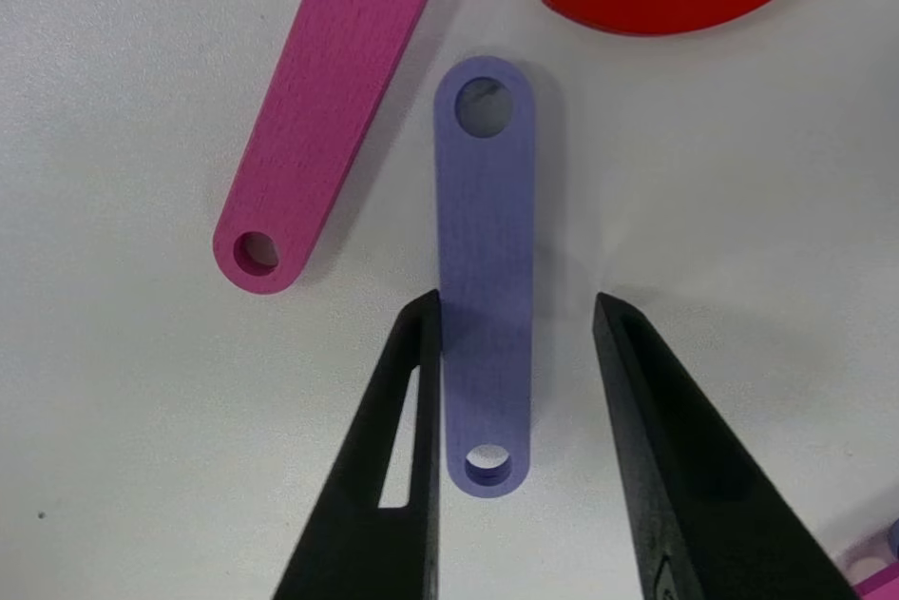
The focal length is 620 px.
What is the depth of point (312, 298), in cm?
13.1
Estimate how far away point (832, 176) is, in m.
0.117
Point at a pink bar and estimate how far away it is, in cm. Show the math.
Position in the image: (348, 39)
Edges: (260, 110), (354, 154)
Size in pixels = √((354 − 260)² + (154 − 110)²) = 104 px
Physical size ≈ 1.8 cm
Depth = focal length × physical size ÷ size in pixels = 620 × 1.8 ÷ 104 = 10.7 cm
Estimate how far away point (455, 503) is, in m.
0.150
